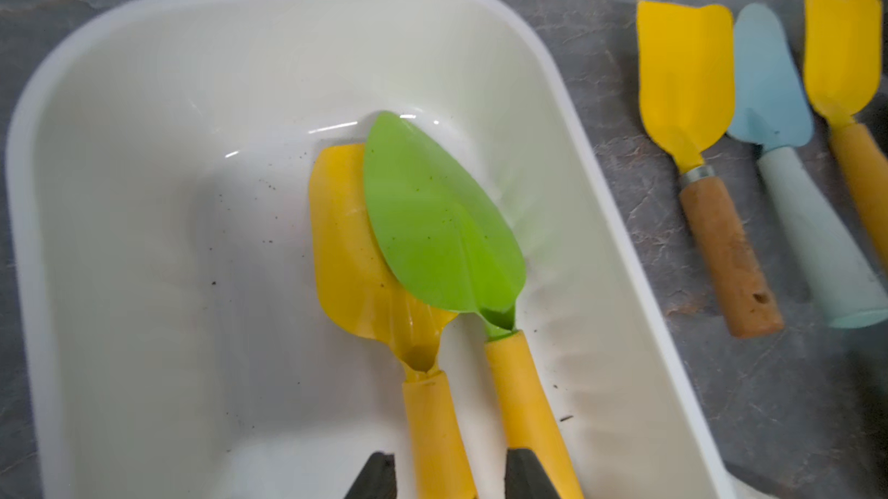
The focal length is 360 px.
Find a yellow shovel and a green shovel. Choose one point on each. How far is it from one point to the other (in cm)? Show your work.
Yellow shovel: at (685, 36), depth ≈ 21.9 cm
Green shovel: at (446, 239), depth ≈ 14.7 cm
Offset in the image plane ≈ 18.7 cm
Depth offset = 21.9 - 14.7 = 7.2 cm
Straight-line distance = sqrt(offset in the image plane^2 + depth offset^2) = sqrt(18.7^2 + 7.2^2) = 20.0 cm
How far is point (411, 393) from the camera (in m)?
0.14
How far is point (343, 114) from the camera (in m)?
0.17
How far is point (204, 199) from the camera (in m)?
0.16
